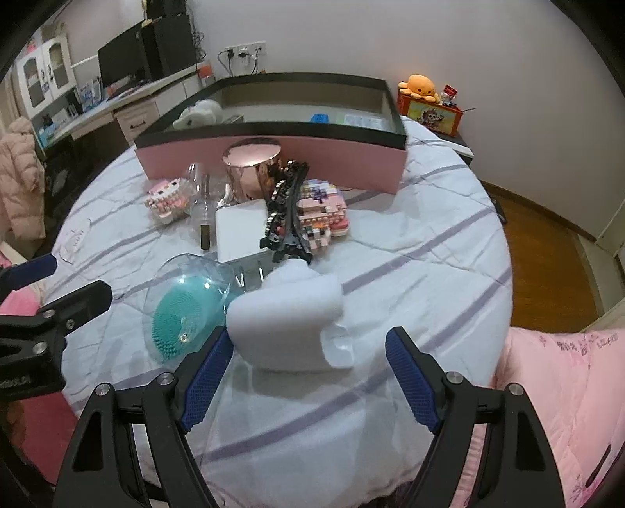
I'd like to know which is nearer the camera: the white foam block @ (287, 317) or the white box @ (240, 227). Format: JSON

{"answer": "white foam block"}

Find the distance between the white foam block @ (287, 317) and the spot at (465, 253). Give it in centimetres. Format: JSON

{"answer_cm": 15.6}

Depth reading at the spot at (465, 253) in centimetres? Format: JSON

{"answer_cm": 16.3}

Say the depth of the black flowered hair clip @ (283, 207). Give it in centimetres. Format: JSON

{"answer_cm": 15.0}

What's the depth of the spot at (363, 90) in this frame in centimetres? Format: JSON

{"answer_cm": 30.0}

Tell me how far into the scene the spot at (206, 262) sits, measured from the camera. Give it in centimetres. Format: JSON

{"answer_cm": 14.6}

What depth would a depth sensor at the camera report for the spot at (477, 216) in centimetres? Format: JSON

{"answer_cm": 18.7}

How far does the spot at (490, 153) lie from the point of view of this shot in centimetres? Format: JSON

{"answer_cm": 112.2}

